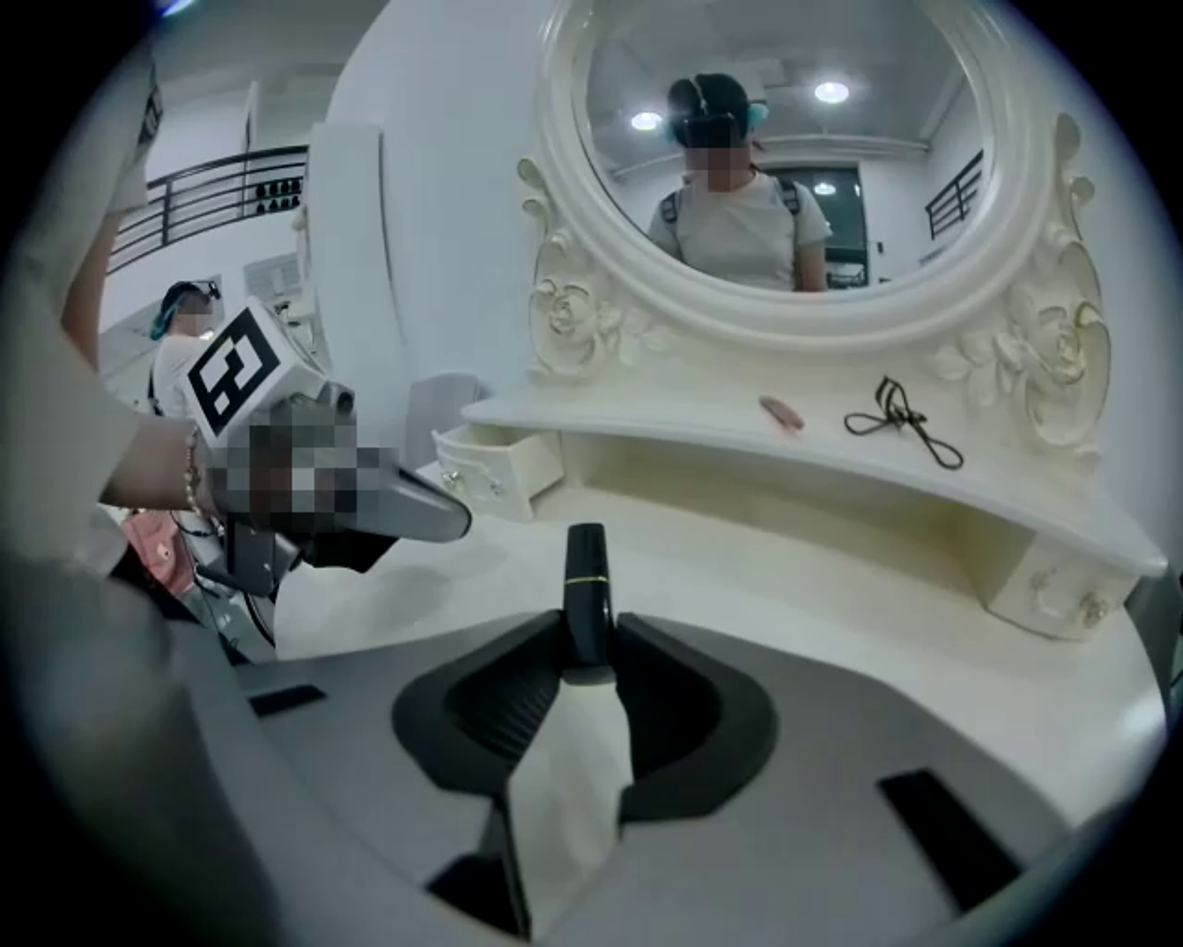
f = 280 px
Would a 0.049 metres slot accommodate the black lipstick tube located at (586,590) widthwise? Yes.
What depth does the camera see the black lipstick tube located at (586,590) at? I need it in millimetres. About 113 millimetres.
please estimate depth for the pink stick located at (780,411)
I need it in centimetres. About 17.7 centimetres.
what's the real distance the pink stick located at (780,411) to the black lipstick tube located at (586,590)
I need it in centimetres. About 17.9 centimetres.
